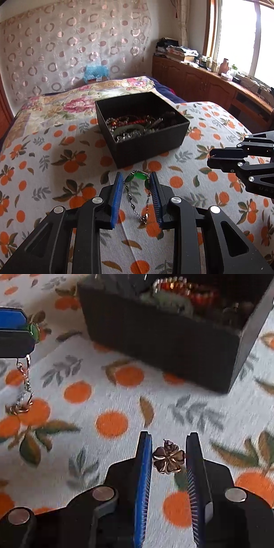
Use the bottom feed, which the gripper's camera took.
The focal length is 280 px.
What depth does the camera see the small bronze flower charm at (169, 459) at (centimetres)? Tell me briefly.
About 12 cm from the camera.

